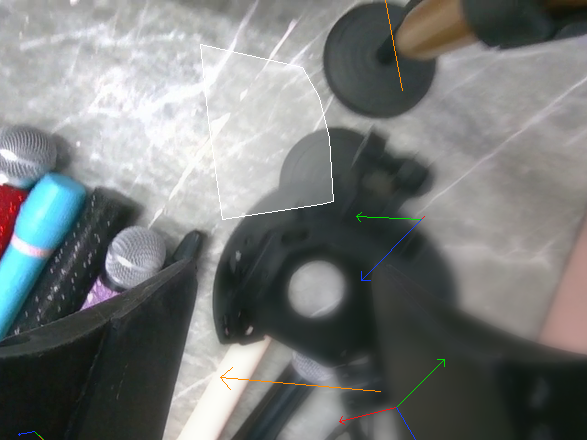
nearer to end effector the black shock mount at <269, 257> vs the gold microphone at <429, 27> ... black shock mount
